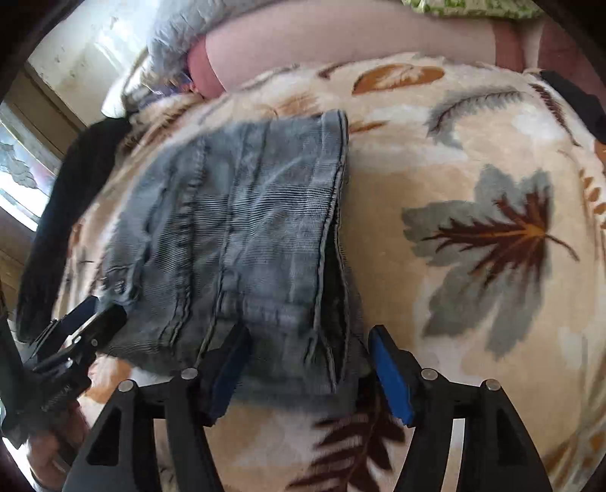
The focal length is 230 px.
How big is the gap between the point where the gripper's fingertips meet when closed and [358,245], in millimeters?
62

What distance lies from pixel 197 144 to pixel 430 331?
21.5 centimetres

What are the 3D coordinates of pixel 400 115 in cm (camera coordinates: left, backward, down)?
(-9.5, -18.7, -15.1)

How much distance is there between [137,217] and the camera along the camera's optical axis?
0.16m

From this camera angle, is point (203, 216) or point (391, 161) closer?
point (203, 216)

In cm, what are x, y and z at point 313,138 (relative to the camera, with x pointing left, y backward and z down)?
(-0.4, -13.1, -8.0)

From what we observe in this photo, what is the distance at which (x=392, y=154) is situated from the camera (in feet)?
0.56

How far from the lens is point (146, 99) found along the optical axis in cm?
41.4

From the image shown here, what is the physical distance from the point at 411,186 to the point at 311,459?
19.4 centimetres

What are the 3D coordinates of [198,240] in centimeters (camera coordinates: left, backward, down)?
(6.8, -13.5, -1.6)

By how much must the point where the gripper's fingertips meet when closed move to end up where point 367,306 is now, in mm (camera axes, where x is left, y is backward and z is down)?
(-34, -2, -12)

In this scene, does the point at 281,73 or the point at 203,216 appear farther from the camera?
the point at 281,73

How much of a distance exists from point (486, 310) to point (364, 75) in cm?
33.3

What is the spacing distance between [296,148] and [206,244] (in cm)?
8.1

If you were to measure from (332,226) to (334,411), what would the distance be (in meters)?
0.10

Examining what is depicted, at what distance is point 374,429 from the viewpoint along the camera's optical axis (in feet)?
0.33

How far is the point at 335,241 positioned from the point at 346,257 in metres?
0.04

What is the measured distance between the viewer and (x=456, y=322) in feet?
0.36

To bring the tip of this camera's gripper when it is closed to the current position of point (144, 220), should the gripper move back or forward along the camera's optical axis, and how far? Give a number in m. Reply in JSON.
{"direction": "forward", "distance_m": 0.024}

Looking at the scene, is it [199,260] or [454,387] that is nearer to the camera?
[454,387]

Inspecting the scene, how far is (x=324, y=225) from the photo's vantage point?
0.360ft

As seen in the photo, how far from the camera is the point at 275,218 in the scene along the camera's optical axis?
0.396 ft

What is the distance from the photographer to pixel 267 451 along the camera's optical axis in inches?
4.18

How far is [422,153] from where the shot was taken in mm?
163

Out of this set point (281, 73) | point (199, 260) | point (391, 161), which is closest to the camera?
point (199, 260)

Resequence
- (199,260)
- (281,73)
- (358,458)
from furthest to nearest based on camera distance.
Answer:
(281,73)
(199,260)
(358,458)

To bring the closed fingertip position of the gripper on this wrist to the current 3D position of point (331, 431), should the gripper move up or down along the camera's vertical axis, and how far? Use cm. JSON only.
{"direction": "down", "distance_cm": 5.6}
